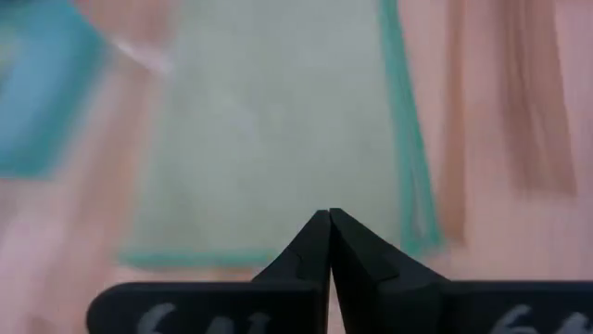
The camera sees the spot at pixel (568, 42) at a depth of 150 mm.
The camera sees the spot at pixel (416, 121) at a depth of 166 mm.
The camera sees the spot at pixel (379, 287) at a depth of 57 mm.
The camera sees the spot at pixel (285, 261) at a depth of 67 mm.
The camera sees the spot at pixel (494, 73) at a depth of 159 mm.
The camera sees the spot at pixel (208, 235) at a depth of 192 mm.
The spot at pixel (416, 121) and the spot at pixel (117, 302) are 163 mm apart.
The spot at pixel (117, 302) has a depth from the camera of 35 mm.
